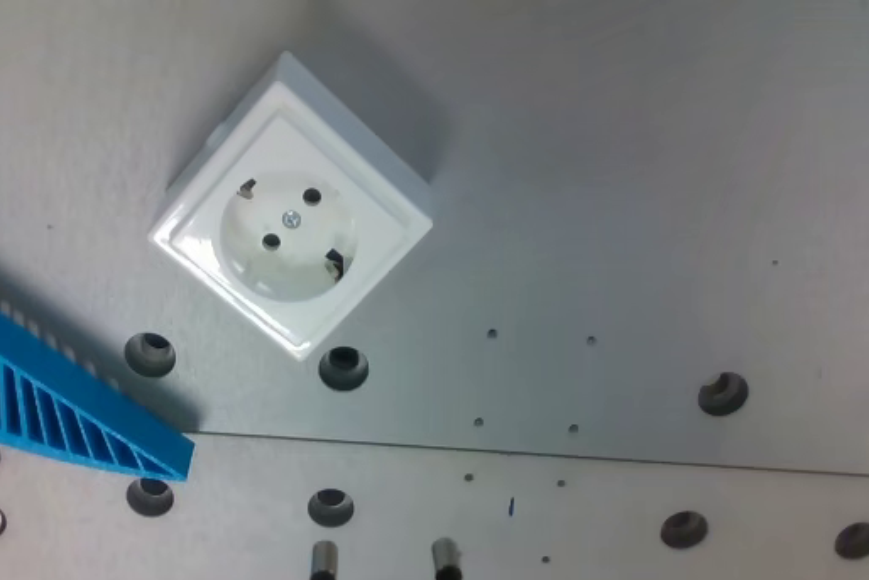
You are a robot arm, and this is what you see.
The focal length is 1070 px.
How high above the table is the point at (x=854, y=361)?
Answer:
0.0 centimetres
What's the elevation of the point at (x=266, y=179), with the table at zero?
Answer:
4.0 centimetres
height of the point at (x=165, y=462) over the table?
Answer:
3.2 centimetres
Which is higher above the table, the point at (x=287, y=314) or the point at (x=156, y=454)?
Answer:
the point at (x=287, y=314)
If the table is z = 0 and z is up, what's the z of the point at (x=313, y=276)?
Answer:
4.2 centimetres
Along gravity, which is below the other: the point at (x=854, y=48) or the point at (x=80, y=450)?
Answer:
the point at (x=854, y=48)
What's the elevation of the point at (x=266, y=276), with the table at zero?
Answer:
4.5 centimetres
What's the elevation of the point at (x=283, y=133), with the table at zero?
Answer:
5.1 centimetres
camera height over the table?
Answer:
33.9 centimetres
